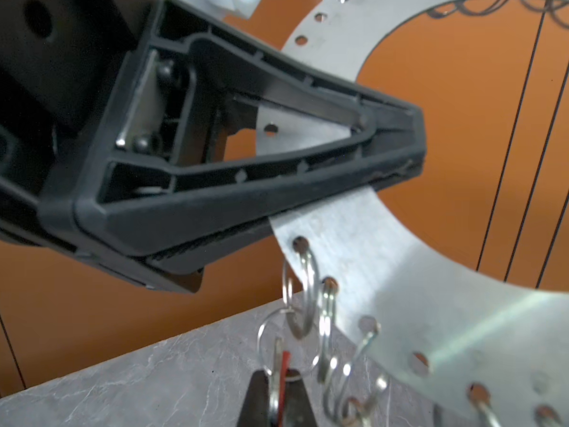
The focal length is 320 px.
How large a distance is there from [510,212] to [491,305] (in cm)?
44.3

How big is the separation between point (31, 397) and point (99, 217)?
2.146 ft

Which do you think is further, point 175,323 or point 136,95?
point 175,323

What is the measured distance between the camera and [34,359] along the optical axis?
555 millimetres

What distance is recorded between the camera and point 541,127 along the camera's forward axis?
387 millimetres

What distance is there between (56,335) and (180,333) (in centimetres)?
22.2

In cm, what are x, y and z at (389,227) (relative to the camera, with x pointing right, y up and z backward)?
(2.5, -0.3, -8.0)

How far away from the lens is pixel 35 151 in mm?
72

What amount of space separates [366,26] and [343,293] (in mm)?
81

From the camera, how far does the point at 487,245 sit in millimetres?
468

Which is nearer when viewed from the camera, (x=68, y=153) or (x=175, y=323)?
(x=68, y=153)

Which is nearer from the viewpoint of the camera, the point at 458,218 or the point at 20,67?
the point at 20,67

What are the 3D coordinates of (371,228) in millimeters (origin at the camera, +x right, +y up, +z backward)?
(21, -3, -80)

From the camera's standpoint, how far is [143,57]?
0.08 meters

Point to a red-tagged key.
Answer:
[285,361]

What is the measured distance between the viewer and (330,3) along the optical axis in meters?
0.11

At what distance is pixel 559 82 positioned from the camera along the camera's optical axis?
0.36m

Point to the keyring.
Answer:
(473, 322)

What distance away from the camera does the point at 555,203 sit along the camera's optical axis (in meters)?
0.39
